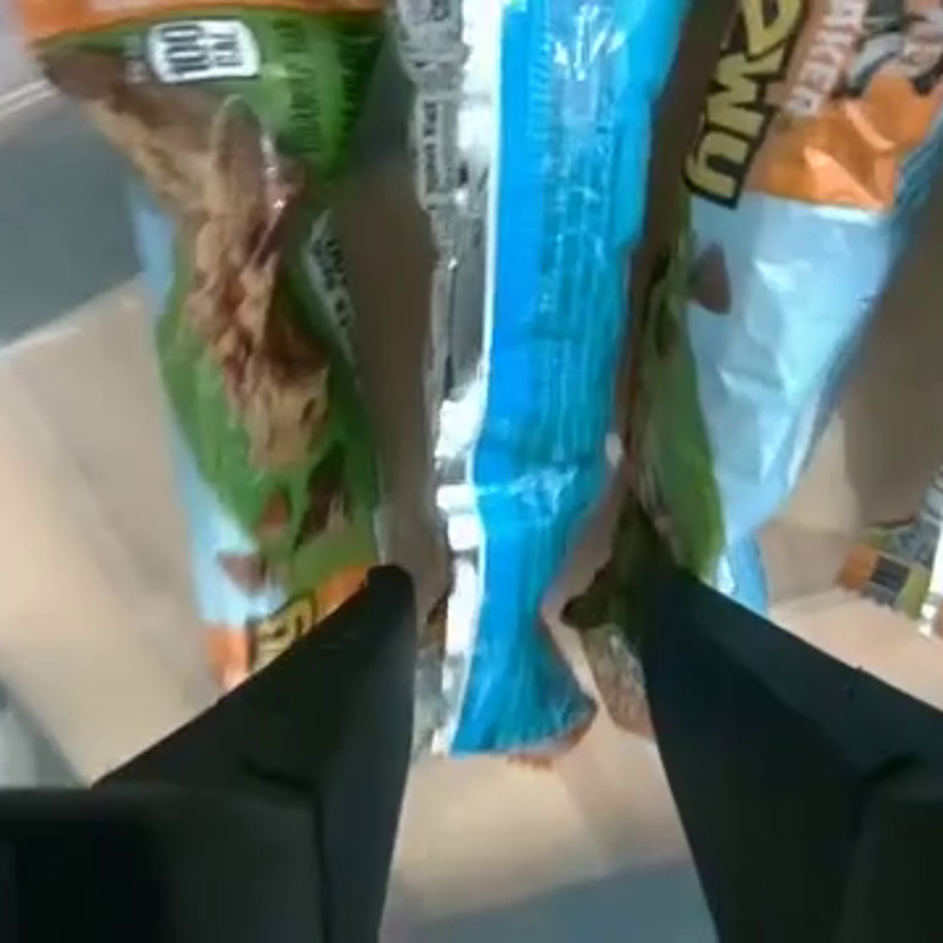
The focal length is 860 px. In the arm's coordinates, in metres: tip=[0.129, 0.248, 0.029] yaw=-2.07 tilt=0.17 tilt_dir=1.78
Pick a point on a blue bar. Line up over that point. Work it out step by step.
Blue bar: pixel (509, 394)
Spot straight below the gripper: (543, 614)
Error right in the image ≈ -0.006 m
Error up in the image ≈ 0.030 m
Image right, in the arm's axes = (cos(yaw), sin(yaw)) = (cos(-2.07), sin(-2.07)) = (-0.479, -0.878)
Image up, in the arm's axes = (-sin(yaw), cos(yaw)) = (0.878, -0.479)
Move = error right × image right + error up × image up = -0.006 × (-0.479, -0.878) + 0.030 × (0.878, -0.479) = (0.029, -0.009) m
New position = tip + move = (0.129, 0.248) + (0.029, -0.009) = (0.158, 0.239) m
Distance to move = √(0.029² + (-0.009)²) = 0.030 m
Lined up before the move (within 0.02 m)? 0.030 ≥ 0.02, so no
